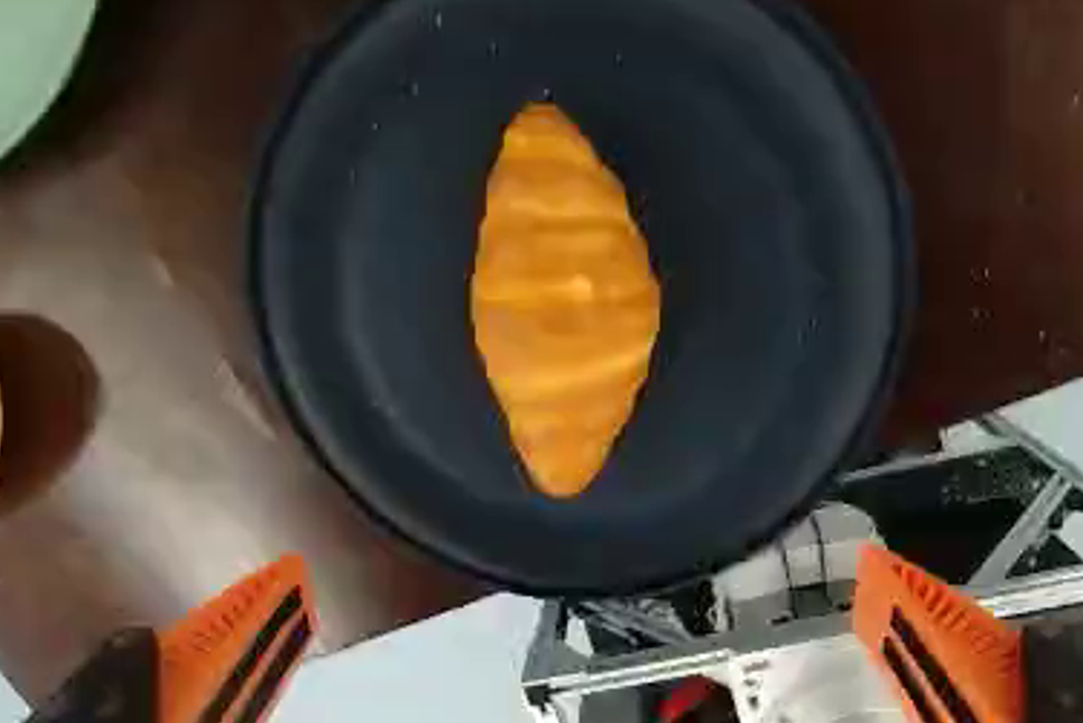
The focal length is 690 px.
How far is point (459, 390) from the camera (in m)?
0.269
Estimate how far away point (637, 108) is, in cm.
23.0
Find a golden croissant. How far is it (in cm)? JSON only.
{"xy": [565, 286], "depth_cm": 21.6}
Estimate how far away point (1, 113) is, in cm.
24.8
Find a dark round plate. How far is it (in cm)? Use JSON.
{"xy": [738, 133], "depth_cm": 22.8}
